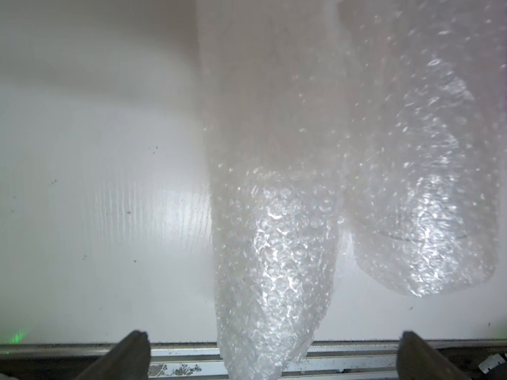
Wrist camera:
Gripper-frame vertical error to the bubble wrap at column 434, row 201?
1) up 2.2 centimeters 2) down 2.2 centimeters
1

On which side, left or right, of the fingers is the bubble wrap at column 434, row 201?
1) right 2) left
1

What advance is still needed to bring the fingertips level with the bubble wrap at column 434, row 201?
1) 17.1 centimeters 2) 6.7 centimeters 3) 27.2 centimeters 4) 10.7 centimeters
2

